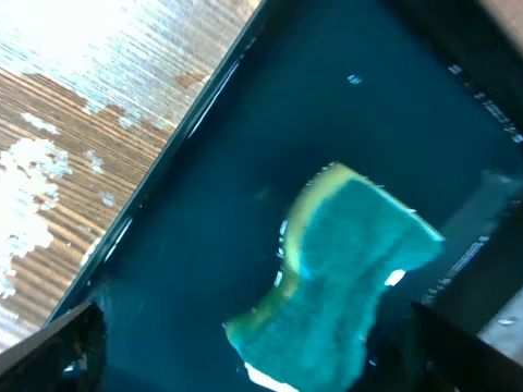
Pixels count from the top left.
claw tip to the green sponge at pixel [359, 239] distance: 3.4 in.
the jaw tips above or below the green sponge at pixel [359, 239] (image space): Below.
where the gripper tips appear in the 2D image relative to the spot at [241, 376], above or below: Above.
